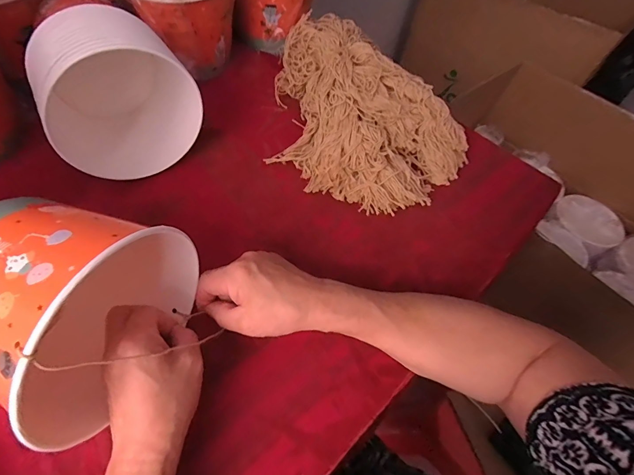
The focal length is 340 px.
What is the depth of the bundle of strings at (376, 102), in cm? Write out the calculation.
Opposite edges: (286, 37), (456, 178)
Physical size: about 32.1 cm
Size in pixels = sqrt((456 - 286)^2 + (178 - 37)^2) = 221 px
Depth = focal length * physical size / size in pixels = 340 * 32.1 / 221 = 49.4 cm
